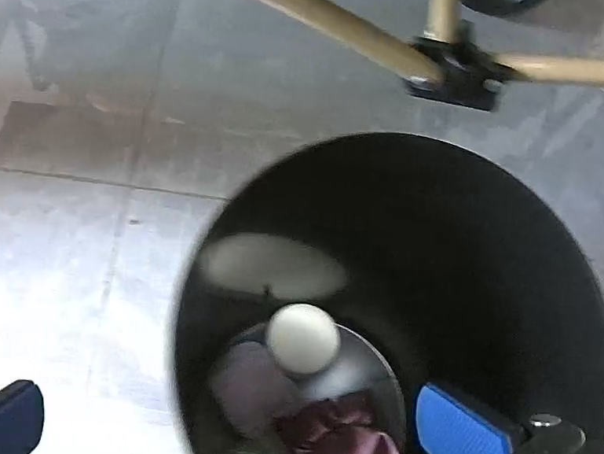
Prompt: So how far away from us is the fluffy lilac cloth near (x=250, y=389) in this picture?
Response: 42.0 cm

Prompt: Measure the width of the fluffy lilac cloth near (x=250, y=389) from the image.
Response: 5.2 cm

